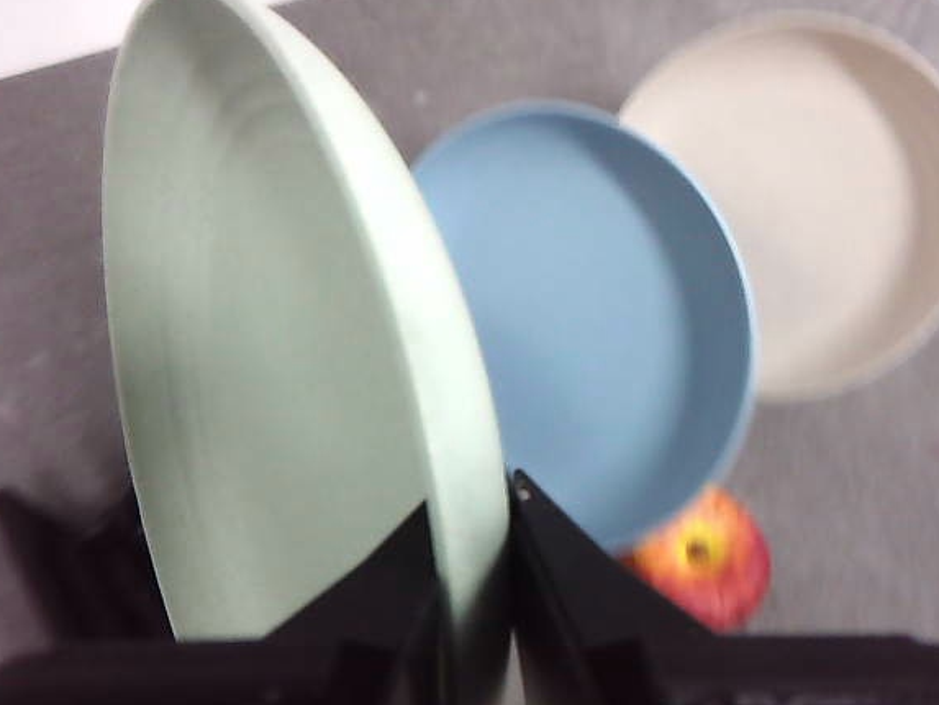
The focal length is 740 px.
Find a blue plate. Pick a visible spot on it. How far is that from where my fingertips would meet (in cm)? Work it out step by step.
Where the fingertips would meet: pixel (487, 495), depth: about 13.3 cm
Blue plate: pixel (597, 263), depth: about 31.2 cm
Forward = object depth - fingertip depth = 31.2 - 13.3 = 17.9 cm
Right of the fingertips: about 4.6 cm
Down from the fingertips: about -6.1 cm
Distance = sqrt(forward^2 + right^2 + down^2) = sqrt(17.9^2 + 4.6^2 + (-6.1)^2) = 19.5 cm
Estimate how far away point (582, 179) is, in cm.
30.9
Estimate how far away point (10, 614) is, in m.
0.330
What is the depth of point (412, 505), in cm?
15.6
